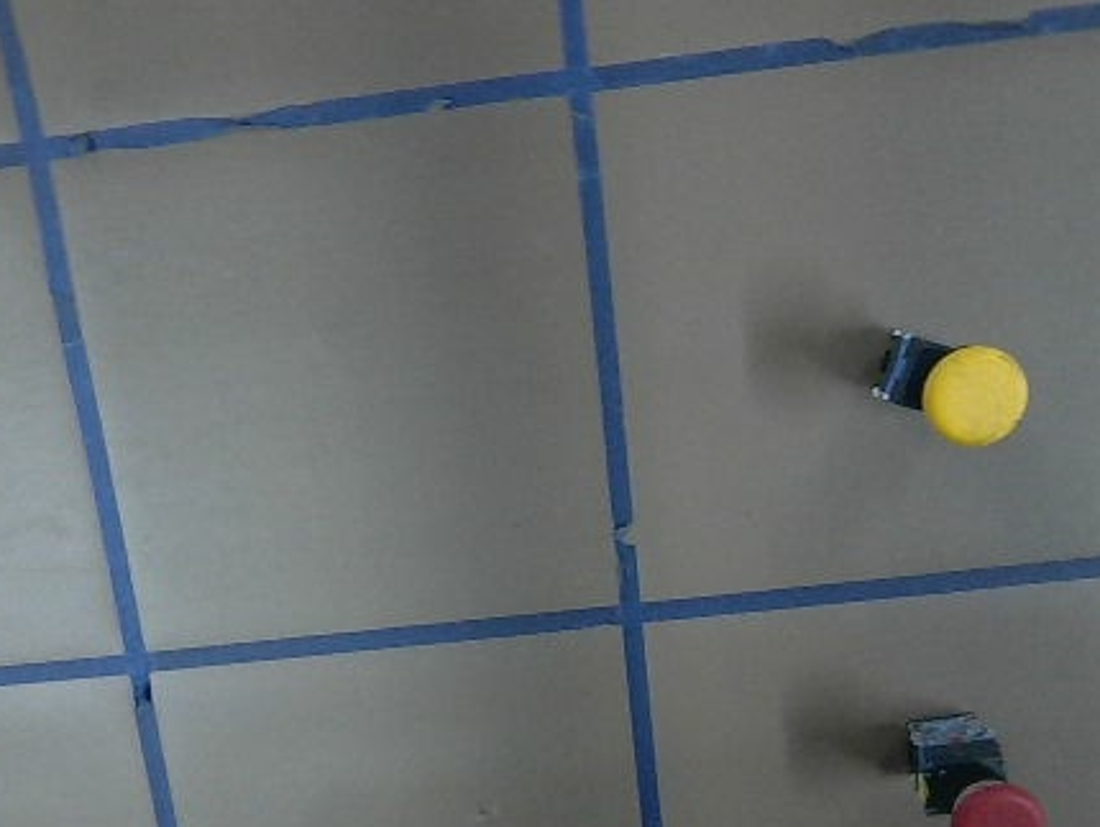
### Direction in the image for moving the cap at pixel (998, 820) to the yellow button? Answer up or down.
up

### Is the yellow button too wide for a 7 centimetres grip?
no

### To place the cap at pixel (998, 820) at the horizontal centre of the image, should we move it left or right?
left

